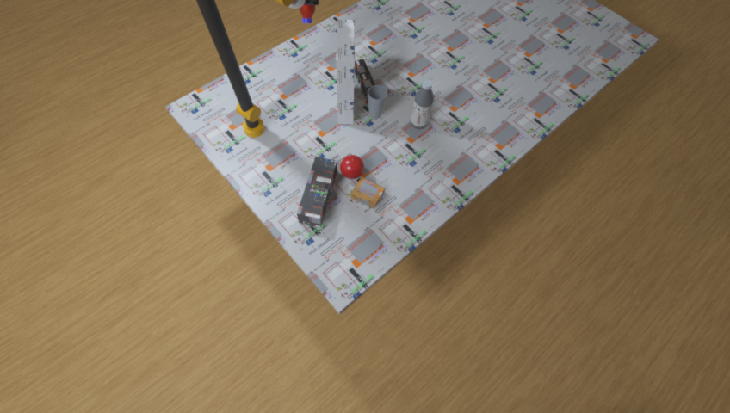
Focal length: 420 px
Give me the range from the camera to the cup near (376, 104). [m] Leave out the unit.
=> 1.43
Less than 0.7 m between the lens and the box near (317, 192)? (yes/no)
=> no
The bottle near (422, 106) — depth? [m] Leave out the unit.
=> 1.39
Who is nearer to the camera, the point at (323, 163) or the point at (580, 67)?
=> point at (323, 163)
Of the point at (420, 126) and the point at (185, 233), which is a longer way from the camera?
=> point at (185, 233)
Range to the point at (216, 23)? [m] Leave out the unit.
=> 1.04
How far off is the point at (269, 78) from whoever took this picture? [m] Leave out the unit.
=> 1.58
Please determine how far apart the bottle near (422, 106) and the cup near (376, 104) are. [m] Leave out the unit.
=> 0.16
